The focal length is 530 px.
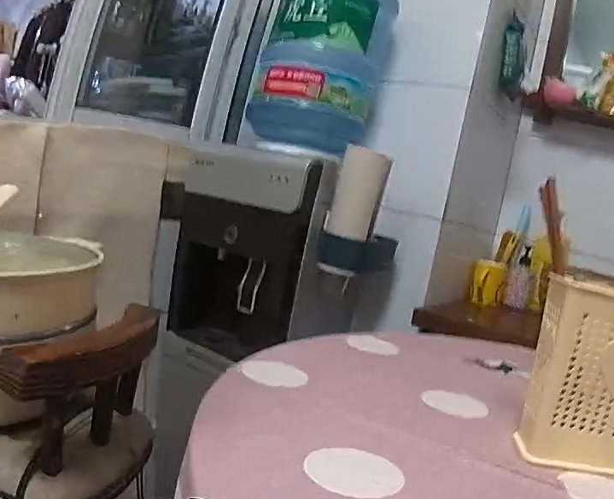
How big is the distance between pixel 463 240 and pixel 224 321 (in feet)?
1.87

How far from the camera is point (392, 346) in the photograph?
26.70 inches

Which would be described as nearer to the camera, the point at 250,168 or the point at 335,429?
the point at 335,429

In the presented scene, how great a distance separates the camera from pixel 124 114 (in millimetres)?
1038

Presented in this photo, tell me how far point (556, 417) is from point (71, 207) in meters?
0.87

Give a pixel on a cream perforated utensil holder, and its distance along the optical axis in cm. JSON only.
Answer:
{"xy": [611, 376], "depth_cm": 35.1}

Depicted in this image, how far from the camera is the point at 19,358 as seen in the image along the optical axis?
0.39 meters

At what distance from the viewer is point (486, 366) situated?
2.168 ft

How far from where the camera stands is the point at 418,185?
1.10 metres

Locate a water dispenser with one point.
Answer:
(253, 256)

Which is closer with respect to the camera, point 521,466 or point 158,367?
point 521,466

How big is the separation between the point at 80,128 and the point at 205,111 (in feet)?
1.12

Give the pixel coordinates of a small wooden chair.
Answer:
(73,393)

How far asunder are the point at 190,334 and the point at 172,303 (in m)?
0.08

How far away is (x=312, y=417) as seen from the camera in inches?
16.49

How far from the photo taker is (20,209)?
827 millimetres

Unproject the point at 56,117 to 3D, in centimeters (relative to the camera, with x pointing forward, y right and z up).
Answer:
(87.2, -46.9, 25.6)

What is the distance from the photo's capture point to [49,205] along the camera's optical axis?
0.87m

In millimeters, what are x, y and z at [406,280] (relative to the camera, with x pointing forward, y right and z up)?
(1111, 214, -66)

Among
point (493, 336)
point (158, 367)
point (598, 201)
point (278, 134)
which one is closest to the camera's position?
point (493, 336)
